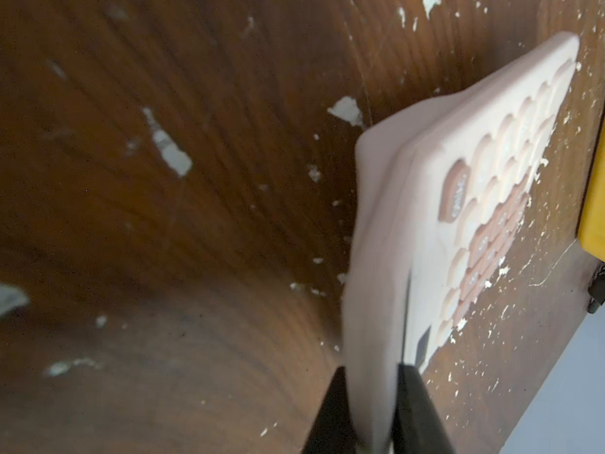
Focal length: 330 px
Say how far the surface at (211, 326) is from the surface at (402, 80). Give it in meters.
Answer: 0.092 meters
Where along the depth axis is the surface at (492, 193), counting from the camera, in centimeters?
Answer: 10.2 centimeters
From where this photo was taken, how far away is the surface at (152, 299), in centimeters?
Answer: 9.0 centimeters
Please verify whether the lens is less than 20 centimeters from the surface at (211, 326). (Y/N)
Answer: Y
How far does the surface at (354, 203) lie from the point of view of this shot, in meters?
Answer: 0.112 meters
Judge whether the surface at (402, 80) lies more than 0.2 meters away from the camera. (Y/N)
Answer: N
